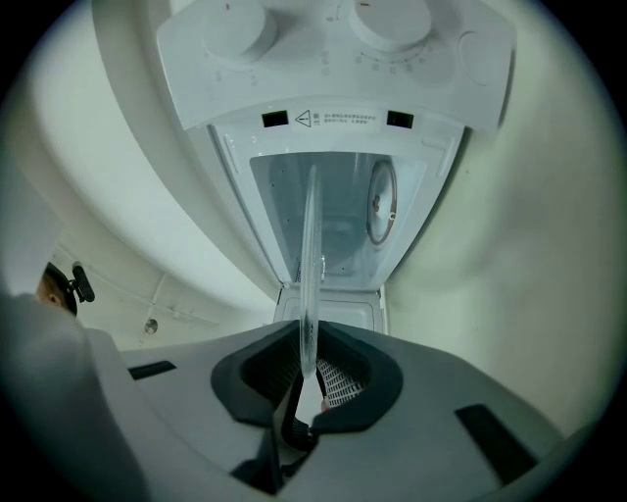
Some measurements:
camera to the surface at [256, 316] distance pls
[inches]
115.2 in
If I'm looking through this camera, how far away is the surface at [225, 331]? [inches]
108.3 in
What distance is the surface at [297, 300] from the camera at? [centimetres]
33.2 cm
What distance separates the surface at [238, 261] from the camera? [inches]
36.1 in
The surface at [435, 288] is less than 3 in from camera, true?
no
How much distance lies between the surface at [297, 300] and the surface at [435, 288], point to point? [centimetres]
27.1 cm
